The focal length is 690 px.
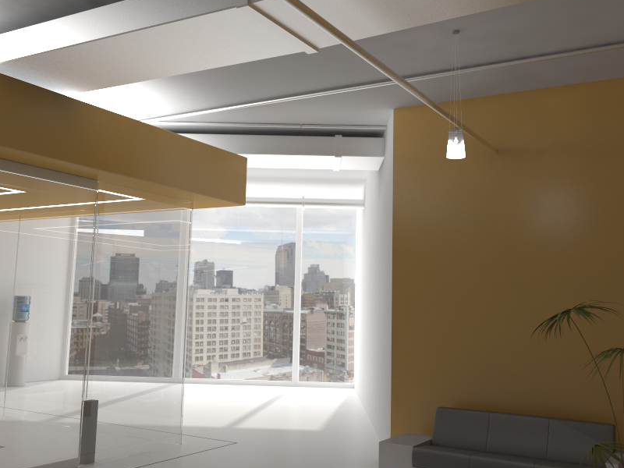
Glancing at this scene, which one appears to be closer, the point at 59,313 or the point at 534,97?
the point at 59,313

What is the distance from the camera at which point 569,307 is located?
307 inches

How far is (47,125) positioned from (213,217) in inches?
403

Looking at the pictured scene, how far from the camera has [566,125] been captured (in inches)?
315

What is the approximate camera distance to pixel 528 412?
790 centimetres

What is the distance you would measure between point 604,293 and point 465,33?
10.7 feet

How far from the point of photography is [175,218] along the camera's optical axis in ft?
30.6

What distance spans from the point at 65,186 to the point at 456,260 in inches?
185

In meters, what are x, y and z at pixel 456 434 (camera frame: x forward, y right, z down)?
(7.80, 1.61, 2.23)

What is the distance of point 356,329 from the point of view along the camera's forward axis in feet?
53.0

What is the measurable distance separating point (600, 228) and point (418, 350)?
8.41 feet

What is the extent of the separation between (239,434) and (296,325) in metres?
6.68

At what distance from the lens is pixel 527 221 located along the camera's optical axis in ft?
26.6

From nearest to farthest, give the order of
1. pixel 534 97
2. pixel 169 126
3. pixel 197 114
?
pixel 534 97 < pixel 197 114 < pixel 169 126

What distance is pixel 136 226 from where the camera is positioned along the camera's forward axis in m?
8.69

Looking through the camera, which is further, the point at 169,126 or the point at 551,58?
the point at 169,126

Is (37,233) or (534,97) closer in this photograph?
(37,233)

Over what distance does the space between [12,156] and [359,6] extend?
397cm

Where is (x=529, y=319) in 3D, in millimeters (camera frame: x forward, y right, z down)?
(7997, 2484, 975)

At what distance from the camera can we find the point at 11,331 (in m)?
7.11

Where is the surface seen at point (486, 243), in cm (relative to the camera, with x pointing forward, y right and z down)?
(834, 209, 11)

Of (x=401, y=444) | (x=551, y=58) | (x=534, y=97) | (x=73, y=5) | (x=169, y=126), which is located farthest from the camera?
(x=169, y=126)

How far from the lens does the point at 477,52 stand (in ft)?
23.3
